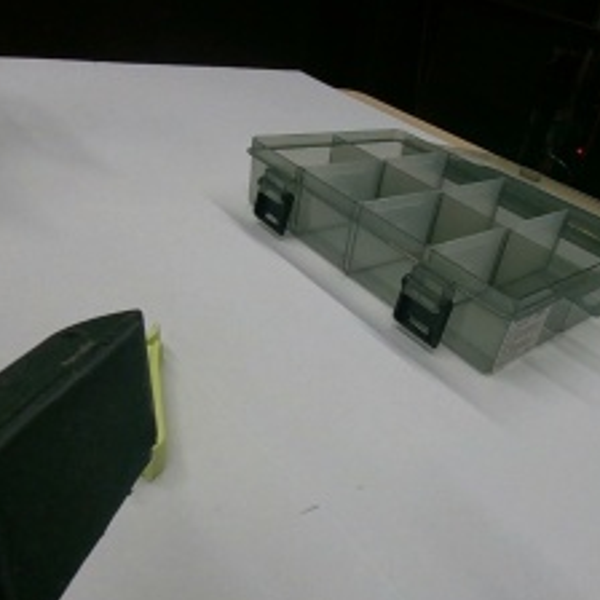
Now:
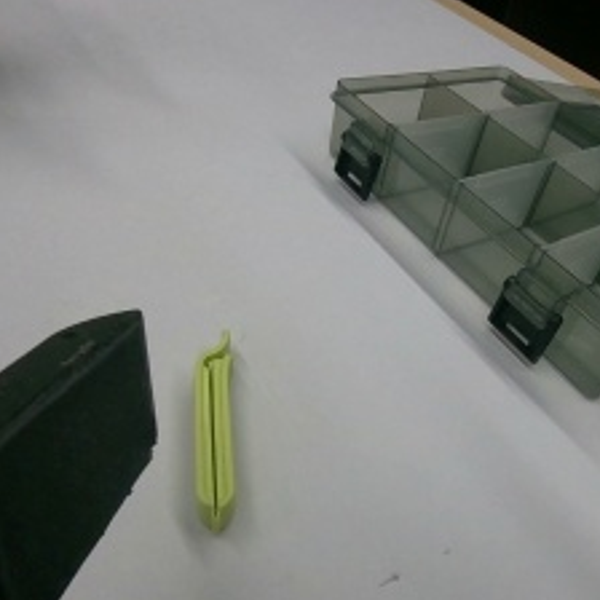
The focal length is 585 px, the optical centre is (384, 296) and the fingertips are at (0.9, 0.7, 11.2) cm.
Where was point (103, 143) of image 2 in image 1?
[37, 197]
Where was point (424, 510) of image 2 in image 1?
[339, 457]
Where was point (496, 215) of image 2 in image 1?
[392, 227]
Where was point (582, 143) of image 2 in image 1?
[466, 182]
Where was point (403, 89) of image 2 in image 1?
[313, 146]
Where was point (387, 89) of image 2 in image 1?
[298, 146]
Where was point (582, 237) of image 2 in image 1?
[466, 241]
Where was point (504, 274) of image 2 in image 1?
[402, 274]
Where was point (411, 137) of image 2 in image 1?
[317, 175]
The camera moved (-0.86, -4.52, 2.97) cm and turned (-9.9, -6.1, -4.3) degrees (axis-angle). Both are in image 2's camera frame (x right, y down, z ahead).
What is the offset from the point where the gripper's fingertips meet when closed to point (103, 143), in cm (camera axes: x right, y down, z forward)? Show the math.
Match in image 1: (37, 197)
Lens distortion: small
Without the rotation = (37, 197) rotated by (9.9, 6.1, 4.3) degrees = (114, 74)
Disparity in y = 74 − 143 = -69 px
Pixels from centre = 74 − 296 = -222 px
Depth = (focal length × move down − pixels from centre × move ahead) / disparity = (585 × (-4.52) − (-222) × 2.97) / (-69) = (-2644.2 − (-659.34)) / (-69) = -1984.86 / (-69) = 28.8 cm
Right of the camera = (x − centre x) × depth / focal length = (103 − 384) × 28.8 / 585 = -13.8 cm
Down from the camera = (y − centre y) × depth / focal length = (143 − 296) × 28.8 / 585 = -7.5 cm
From the fingertips = (right, down, depth) − fingertips = (-13.8, -7.5, 28.8) − (0.9, 0.7, 11.2) = (-14.7, -8.2, 17.6) cm
Would closing now pinch that exact spot? no
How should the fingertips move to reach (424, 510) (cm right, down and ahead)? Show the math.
Match in image 1: (339, 457)
Lens distortion: small
Without the rotation = (339, 457) rotated by (9.9, 6.1, 4.3) degrees = (394, 350)
Disparity in y = 350 − 510 = -160 px
Pixels from centre = 350 − 296 = 54 px
Depth = (focal length × move down − pixels from centre × move ahead) / disparity = (585 × (-4.52) − 54 × 2.97) / (-160) = (-2644.2 − 160.38) / (-160) = -2804.58 / (-160) = 17.5 cm
Right of the camera = (x − centre x) × depth / focal length = (424 − 384) × 17.5 / 585 = 1.2 cm
Down from the camera = (y − centre y) × depth / focal length = (510 − 296) × 17.5 / 585 = 6.4 cm
From the fingertips = (right, down, depth) − fingertips = (1.2, 6.4, 17.5) − (0.9, 0.7, 11.2) = (0.3, 5.7, 6.3) cm
Would closing now pinch that exact spot? no
